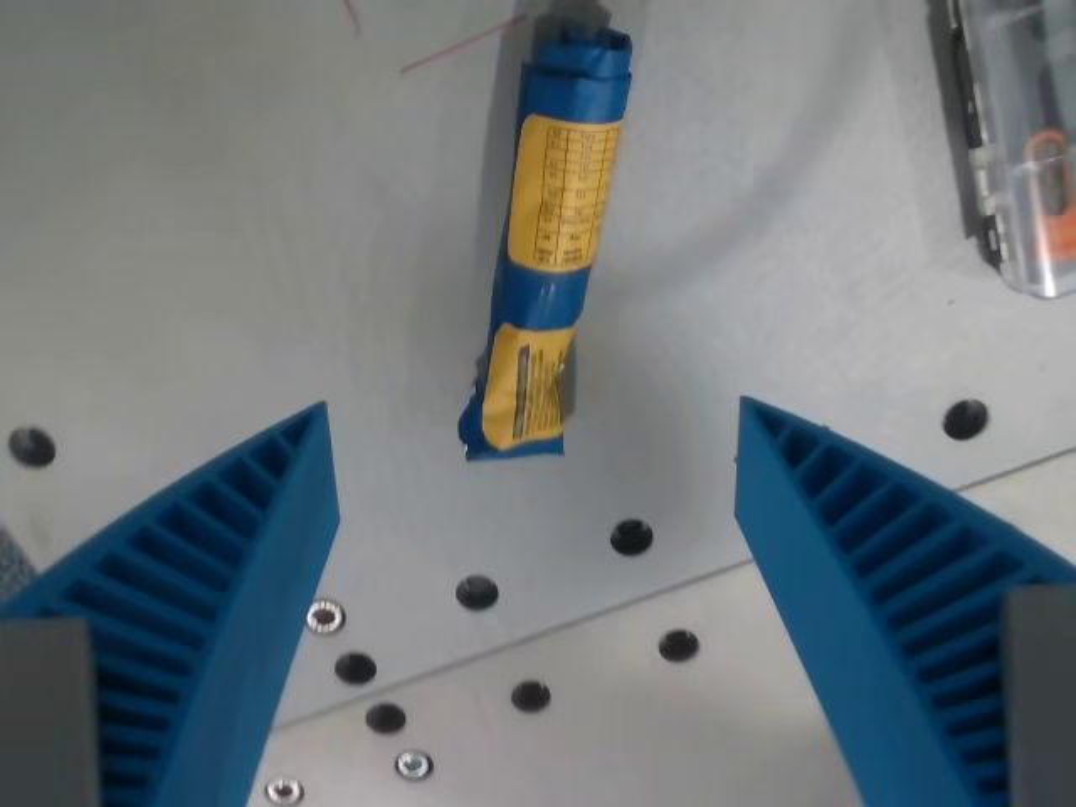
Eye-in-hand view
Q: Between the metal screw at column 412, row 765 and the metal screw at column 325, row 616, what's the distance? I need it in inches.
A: Approximately 3.6 inches.
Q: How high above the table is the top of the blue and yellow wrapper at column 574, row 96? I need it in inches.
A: Approximately 1.4 inches.
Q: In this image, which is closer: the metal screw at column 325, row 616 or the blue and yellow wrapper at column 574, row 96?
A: The blue and yellow wrapper.
